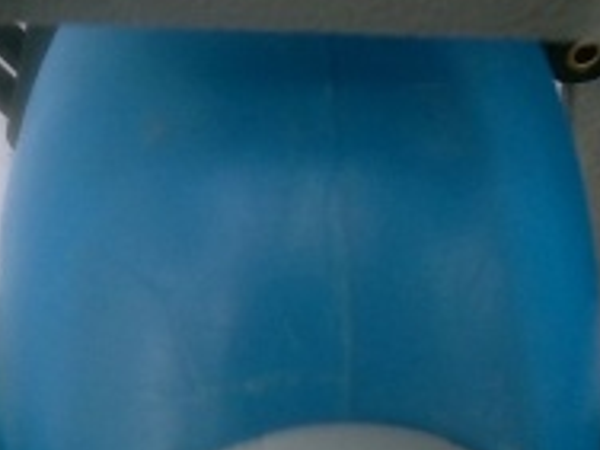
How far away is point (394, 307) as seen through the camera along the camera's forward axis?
0.069 meters

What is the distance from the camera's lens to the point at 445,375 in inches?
2.74

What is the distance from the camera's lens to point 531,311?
0.073 metres

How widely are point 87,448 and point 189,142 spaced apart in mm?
33

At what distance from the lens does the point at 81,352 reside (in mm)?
67

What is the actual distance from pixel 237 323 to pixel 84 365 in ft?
0.054

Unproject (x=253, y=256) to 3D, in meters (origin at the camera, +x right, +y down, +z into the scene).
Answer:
(-0.005, 0.003, 0.068)

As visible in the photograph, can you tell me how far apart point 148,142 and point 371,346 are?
0.097 ft

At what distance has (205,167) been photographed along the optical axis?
0.224 feet

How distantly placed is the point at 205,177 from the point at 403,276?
0.021 metres

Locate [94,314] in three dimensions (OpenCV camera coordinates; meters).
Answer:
(-0.021, 0.009, 0.068)

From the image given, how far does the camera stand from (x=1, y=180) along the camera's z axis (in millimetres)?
261

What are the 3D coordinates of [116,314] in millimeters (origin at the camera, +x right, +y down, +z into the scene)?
(-18, 9, 67)

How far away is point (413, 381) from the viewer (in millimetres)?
69

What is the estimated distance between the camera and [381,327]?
68 mm

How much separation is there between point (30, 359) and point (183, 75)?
33mm

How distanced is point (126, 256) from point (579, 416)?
1.96 inches

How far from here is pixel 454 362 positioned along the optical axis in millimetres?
70
